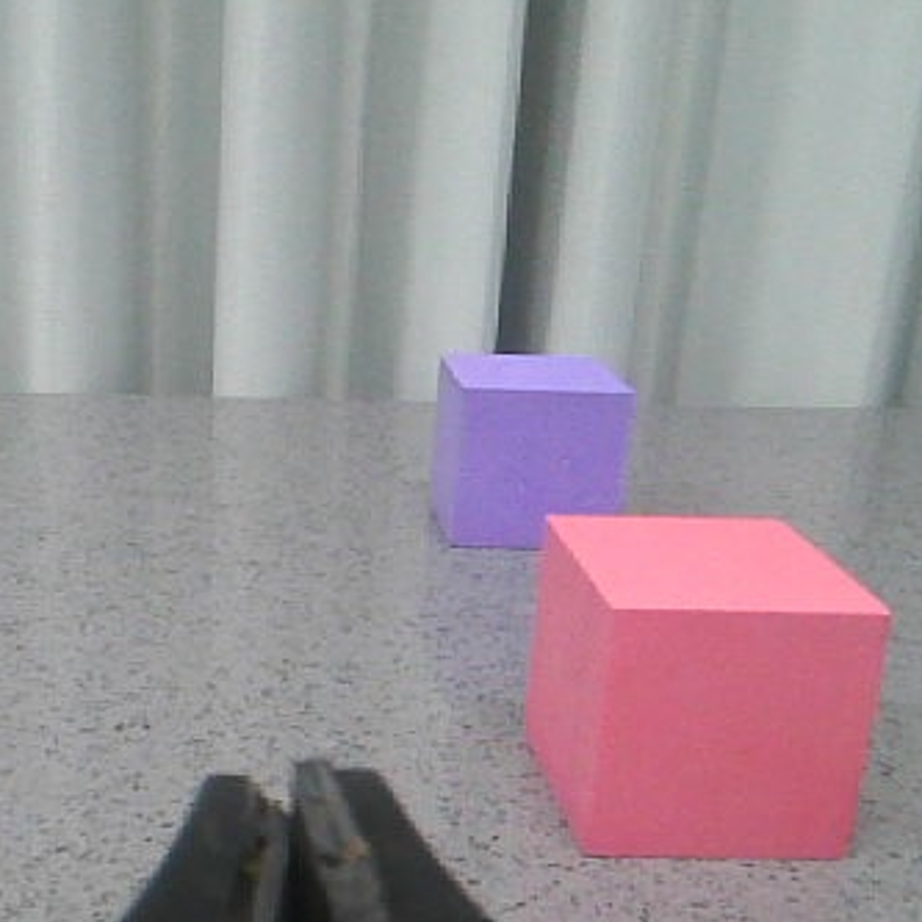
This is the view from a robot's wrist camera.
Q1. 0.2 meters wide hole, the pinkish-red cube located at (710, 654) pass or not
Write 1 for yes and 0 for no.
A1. 1

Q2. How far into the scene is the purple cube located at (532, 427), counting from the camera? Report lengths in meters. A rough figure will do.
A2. 0.48 meters.

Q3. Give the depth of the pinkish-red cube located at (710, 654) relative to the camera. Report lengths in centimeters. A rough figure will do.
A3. 29 centimeters.

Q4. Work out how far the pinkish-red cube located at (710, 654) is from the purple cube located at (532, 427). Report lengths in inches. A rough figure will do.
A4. 8 inches.

